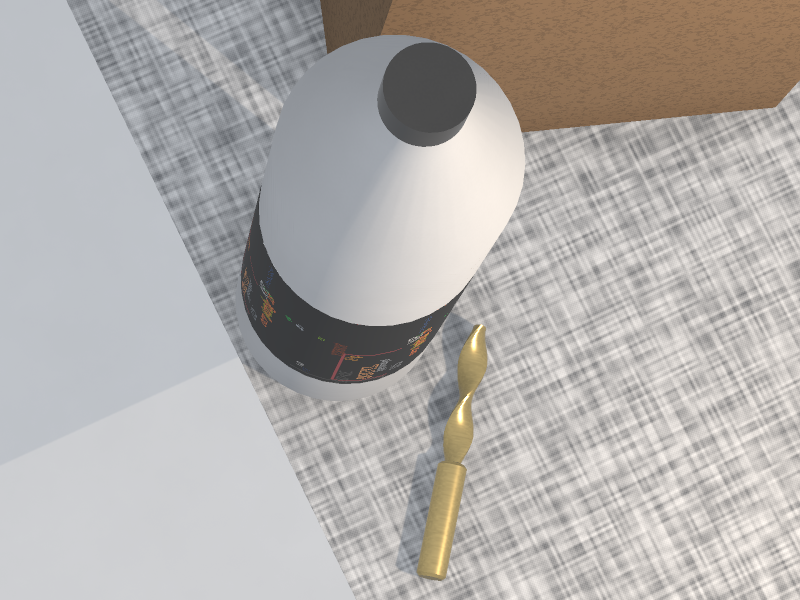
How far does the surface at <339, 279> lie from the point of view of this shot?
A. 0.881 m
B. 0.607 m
A
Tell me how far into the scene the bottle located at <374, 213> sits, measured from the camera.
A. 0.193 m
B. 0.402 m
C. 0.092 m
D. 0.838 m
D
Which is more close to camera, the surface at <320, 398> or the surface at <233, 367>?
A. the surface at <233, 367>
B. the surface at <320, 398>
B
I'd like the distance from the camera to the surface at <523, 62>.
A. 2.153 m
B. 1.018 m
B
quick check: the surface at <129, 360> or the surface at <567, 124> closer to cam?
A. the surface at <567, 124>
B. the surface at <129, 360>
A
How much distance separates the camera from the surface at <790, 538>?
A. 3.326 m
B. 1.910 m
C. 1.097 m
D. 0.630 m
C
